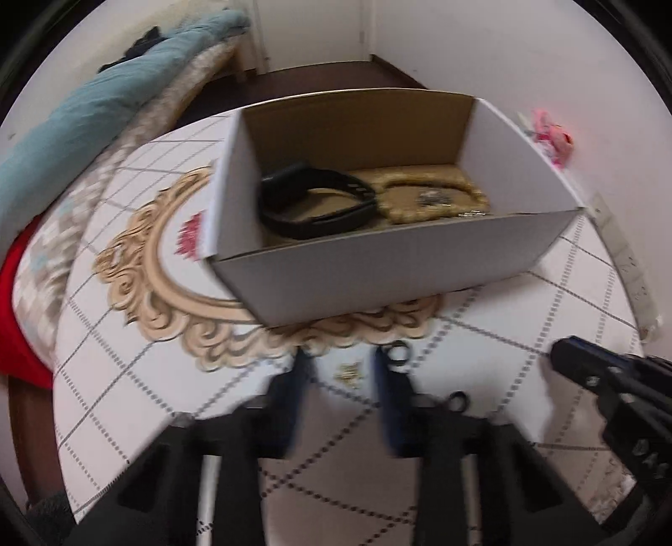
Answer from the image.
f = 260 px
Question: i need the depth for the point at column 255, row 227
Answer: Around 140 mm.

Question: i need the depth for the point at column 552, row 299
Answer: Around 139 mm.

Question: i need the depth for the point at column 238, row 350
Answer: Around 134 mm.

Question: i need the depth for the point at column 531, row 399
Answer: Around 111 mm.

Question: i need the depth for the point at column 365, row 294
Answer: Around 123 mm.

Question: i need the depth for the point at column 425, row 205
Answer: Around 171 mm.

